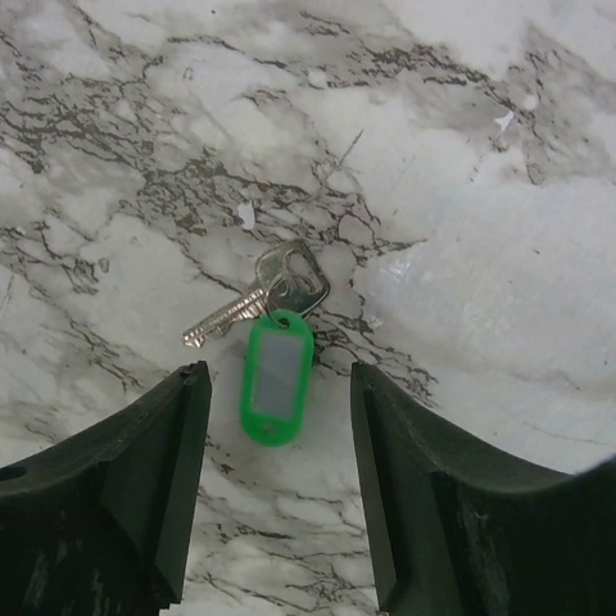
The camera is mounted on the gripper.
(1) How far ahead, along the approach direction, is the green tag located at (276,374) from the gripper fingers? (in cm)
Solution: 1.3 centimeters
